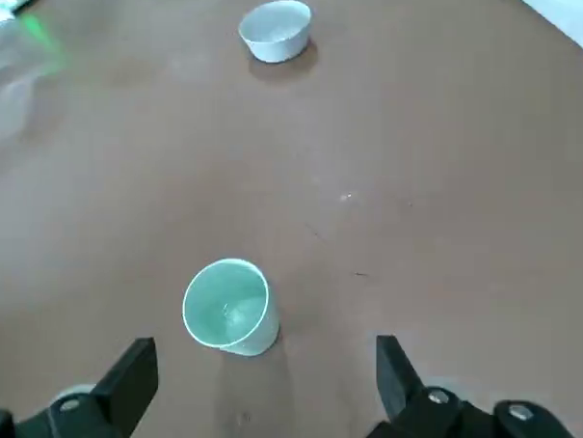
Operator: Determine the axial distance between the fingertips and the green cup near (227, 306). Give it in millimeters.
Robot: 212 millimeters
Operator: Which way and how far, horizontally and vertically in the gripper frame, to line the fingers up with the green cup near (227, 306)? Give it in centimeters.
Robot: 5.5 centimeters left, 6.9 centimeters down
